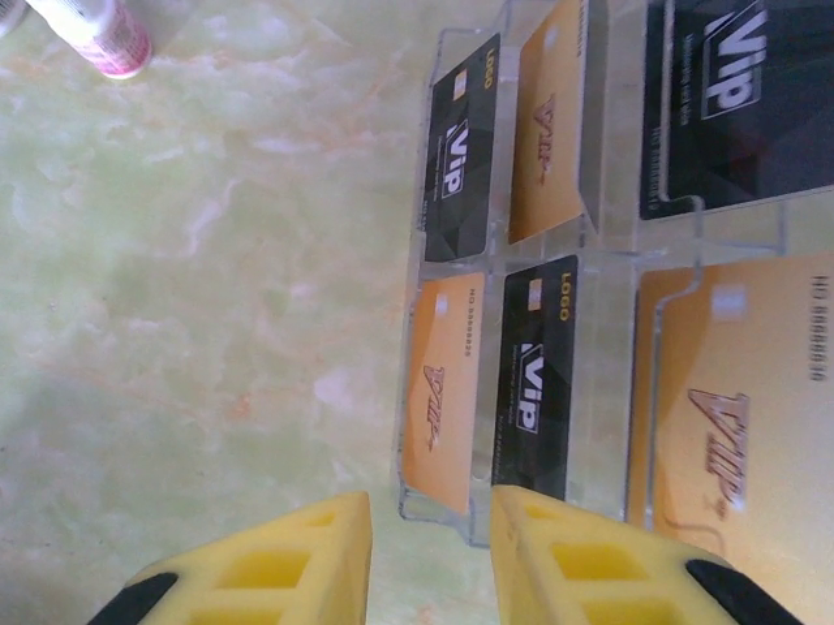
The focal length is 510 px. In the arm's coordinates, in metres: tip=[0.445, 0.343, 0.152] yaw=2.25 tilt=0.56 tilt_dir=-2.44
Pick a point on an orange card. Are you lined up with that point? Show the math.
Orange card: pixel (437, 397)
Spot straight below the gripper: (433, 441)
Offset right in the image ≈ 0.002 m
Offset up in the image ≈ 0.017 m
Image right, in the arm's axes = (cos(yaw), sin(yaw)) = (cos(2.25), sin(2.25)) = (-0.628, 0.778)
Image up, in the arm's axes = (-sin(yaw), cos(yaw)) = (-0.778, -0.628)
Move = offset right × image right + offset up × image up = 0.002 × (-0.628, 0.778) + 0.017 × (-0.778, -0.628) = (-0.014, -0.009) m
Target = tip + move = (0.445, 0.343) + (-0.014, -0.009) = (0.431, 0.334) m
Distance to move = √((-0.014)² + (-0.009)²) = 0.017 m
Lined up (within 0.02 m)? 0.017 < 0.02, so yes
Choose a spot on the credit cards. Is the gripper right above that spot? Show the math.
Credit cards: pixel (730, 78)
Spot straight below the gripper: (433, 441)
Offset right in the image ≈ 0.085 m
Offset up in the image ≈ 0.104 m
Image right, in the arm's axes = (cos(yaw), sin(yaw)) = (cos(2.25), sin(2.25)) = (-0.628, 0.778)
Image up, in the arm's axes = (-sin(yaw), cos(yaw)) = (-0.778, -0.628)
Move = offset right × image right + offset up × image up = 0.085 × (-0.628, 0.778) + 0.104 × (-0.778, -0.628) = (-0.134, 0.001) m
Target = tip + move = (0.445, 0.343) + (-0.134, 0.001) = (0.311, 0.344) m
Distance to move = √((-0.134)² + 0.001²) = 0.134 m
Lined up (within 0.02 m)? 0.134 ≥ 0.02, so no
